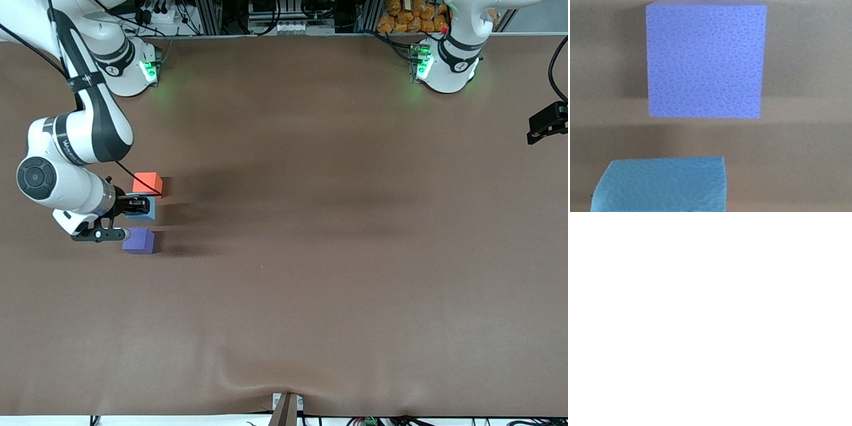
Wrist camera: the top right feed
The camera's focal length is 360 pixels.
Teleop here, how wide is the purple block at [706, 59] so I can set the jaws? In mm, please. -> Just about 59mm.
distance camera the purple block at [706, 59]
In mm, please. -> Somewhere near 184mm.
